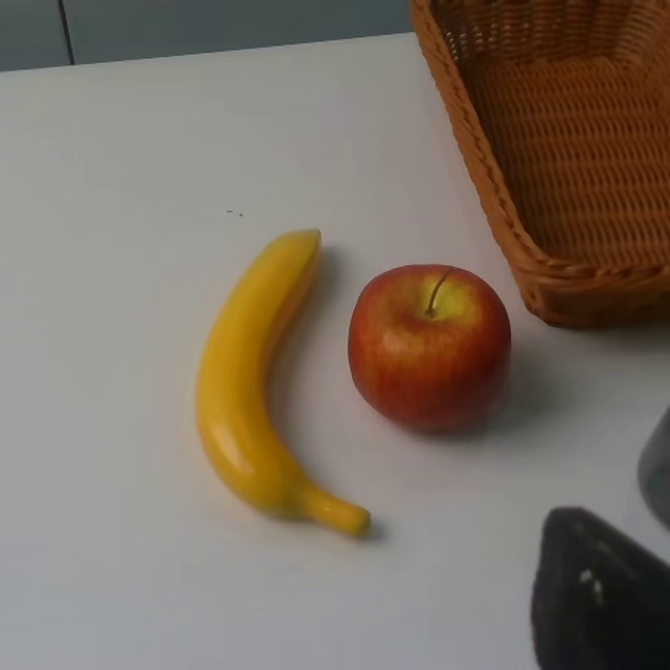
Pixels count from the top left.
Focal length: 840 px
Moving straight along its axis, the tool tip reaches the level of the banana at pixel (253,384) after 28.3 centimetres.
